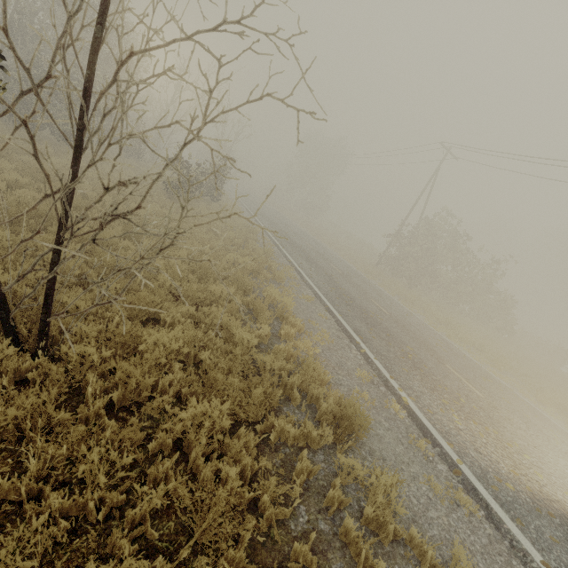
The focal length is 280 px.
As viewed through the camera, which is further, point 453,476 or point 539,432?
point 539,432

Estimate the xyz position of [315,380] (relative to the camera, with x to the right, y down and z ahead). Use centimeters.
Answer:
(64, 196, 577)

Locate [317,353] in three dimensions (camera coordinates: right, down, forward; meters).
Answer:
(0.86, 1.79, 7.30)

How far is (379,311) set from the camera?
12703 millimetres

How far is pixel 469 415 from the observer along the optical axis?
718 cm

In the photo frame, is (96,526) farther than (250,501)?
No

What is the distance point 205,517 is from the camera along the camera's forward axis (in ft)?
9.52

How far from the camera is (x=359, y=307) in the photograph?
39.7 ft

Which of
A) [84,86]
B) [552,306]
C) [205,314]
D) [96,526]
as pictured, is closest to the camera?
[96,526]

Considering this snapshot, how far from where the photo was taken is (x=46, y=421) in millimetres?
3047

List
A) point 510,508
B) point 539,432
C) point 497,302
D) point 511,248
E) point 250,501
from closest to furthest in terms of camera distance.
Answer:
1. point 250,501
2. point 510,508
3. point 539,432
4. point 497,302
5. point 511,248

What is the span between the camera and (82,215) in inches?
129

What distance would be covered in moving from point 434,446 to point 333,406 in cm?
253

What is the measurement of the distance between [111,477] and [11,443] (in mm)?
1063

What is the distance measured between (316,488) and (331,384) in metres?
2.55

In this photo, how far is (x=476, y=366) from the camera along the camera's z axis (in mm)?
11547

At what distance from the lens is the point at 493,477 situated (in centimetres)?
539

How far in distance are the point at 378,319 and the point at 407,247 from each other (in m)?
17.0

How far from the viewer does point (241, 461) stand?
3729mm

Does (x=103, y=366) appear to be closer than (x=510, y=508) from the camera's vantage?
Yes

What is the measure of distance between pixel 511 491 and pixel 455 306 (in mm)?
22702
